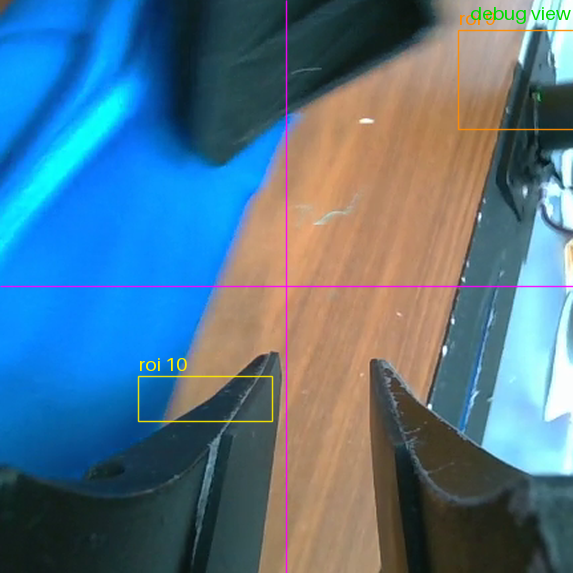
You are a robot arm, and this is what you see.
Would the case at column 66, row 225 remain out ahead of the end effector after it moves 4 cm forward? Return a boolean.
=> false
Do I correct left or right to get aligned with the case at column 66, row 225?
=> left
